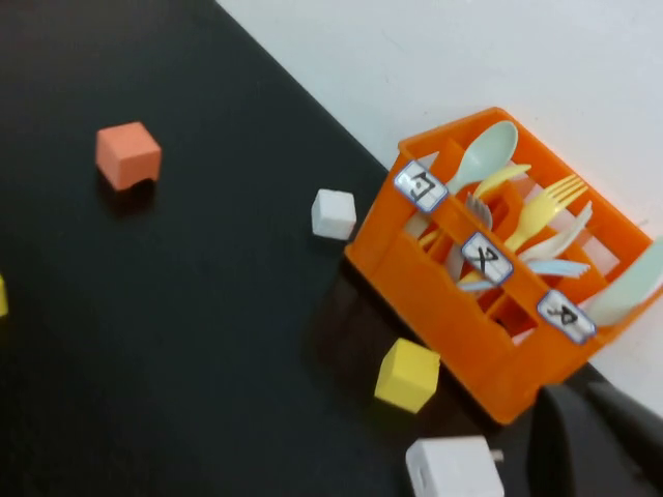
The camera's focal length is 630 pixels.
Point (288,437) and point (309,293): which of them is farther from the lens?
point (309,293)
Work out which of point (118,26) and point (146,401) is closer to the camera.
point (146,401)
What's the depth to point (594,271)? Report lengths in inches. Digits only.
20.4
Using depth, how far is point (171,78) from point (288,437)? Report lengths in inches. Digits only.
15.7
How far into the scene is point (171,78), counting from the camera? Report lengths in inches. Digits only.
25.6
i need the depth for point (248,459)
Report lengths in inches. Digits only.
16.7
